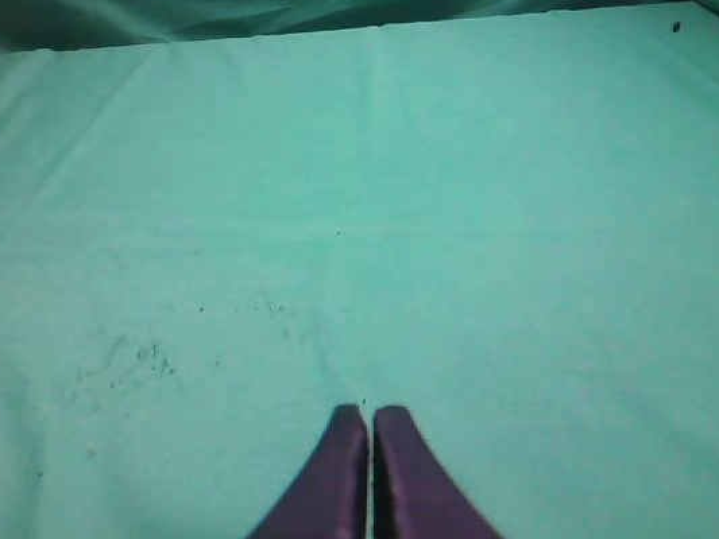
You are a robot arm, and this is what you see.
Prompt: Quick one: depth of point column 641, row 103?
Response: I'd estimate 18.8 in.

Prompt: Quick one: depth of point column 590, row 480?
Response: I'd estimate 10.2 in.

Prompt: Quick one: depth of point column 255, row 531?
Response: I'd estimate 3.0 in.

Prompt: Quick one: depth of point column 382, row 282?
Response: I'd estimate 14.3 in.

Prompt: Quick one: depth of point column 60, row 88?
Response: I'd estimate 24.7 in.

Prompt: Quick one: depth of point column 352, row 38?
Response: I'd estimate 25.2 in.

Prompt: Point column 352, row 38 to point column 382, row 282, how far?
Response: Somewhere around 14.2 in.

